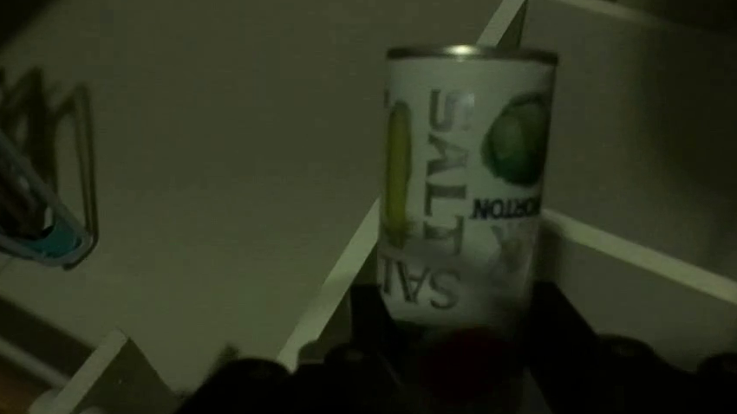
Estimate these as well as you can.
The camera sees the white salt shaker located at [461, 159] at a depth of 0.15 m.
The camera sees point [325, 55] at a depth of 0.94 m.
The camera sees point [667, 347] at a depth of 0.39 m.
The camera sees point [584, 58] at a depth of 0.49 m.
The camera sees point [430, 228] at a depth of 0.15 m.
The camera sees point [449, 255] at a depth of 0.15 m.
